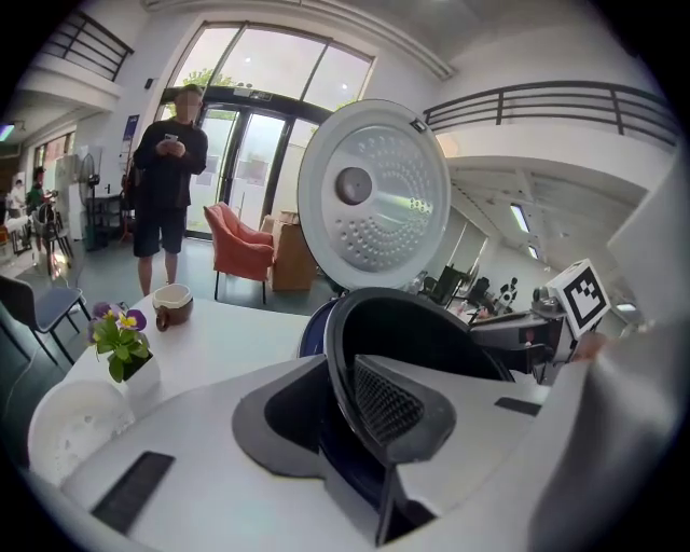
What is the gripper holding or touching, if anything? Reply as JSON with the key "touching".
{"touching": "dark round pot"}
What depth does the camera see the spot at (325, 231) at (cm)?
18.7
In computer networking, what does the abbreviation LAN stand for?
Local area network
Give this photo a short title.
Robot gripper at work in a bright room
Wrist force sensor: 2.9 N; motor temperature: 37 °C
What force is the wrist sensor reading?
The wrist force sensor is reading 2.9 N.
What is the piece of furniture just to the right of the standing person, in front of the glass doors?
A red armchair
Farther one, the spot at (380, 162) or the spot at (280, 260)?
spot at (280, 260)
Which one is more in the foreground, the spot at (259, 286) or the spot at (334, 202)?
spot at (334, 202)
I want to know how far the doors near (256, 162) is from the camera. I need it in cm.
219.6
